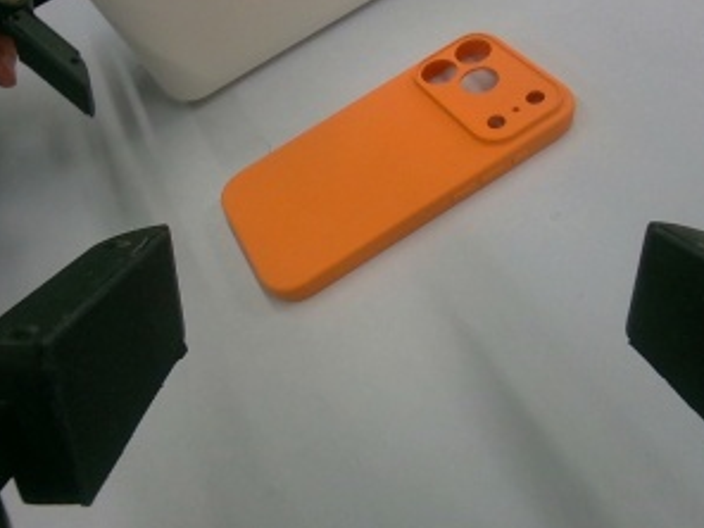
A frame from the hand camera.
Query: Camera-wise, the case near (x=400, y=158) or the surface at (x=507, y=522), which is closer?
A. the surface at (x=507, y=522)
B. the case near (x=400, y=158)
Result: A.
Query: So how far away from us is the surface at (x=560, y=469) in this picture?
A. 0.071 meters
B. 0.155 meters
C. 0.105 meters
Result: B.
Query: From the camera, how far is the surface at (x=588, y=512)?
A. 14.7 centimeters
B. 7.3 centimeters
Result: A.
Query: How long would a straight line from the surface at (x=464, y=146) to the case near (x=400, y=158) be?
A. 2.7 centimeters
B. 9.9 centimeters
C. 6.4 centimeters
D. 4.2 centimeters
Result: A.
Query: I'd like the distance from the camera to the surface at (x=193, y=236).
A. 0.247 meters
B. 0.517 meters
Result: A.
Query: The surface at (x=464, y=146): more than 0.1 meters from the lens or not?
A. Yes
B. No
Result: A.
